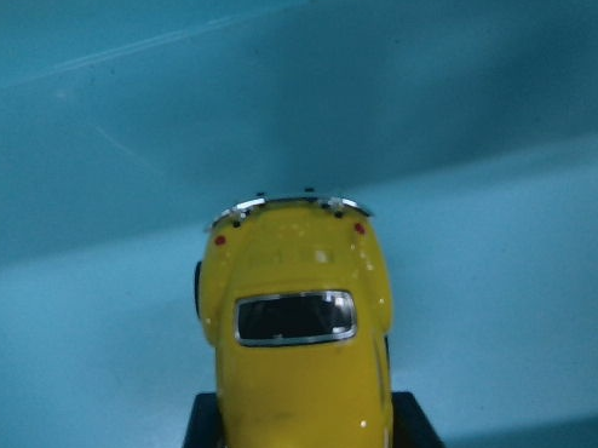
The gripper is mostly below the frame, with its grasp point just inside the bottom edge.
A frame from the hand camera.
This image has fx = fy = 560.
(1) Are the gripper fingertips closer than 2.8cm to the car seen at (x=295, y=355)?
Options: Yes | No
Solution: No
